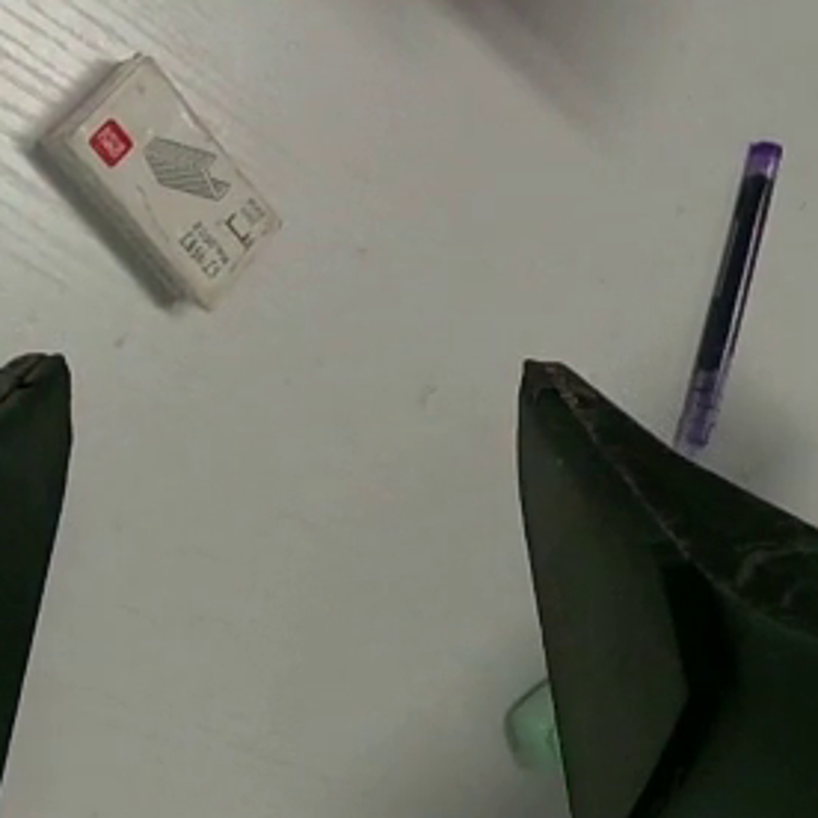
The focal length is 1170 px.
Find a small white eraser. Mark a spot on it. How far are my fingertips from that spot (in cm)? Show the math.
Where the fingertips would meet: at (288, 385), depth ~ 14.9 cm
Small white eraser: at (131, 146), depth ~ 26.6 cm
Ahead = object depth - fingertip depth = 26.6 - 14.9 = 11.7 cm
Right of the fingertips ~ -4.0 cm
Down from the fingertips ~ -4.1 cm
Distance = sqrt(ahead**2 + right**2 + down**2) = sqrt(11.7**2 + (-4.0)**2 + (-4.1)**2) = 13.0 cm
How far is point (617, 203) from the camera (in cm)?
38.1
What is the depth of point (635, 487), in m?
0.098
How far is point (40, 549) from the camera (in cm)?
13.3
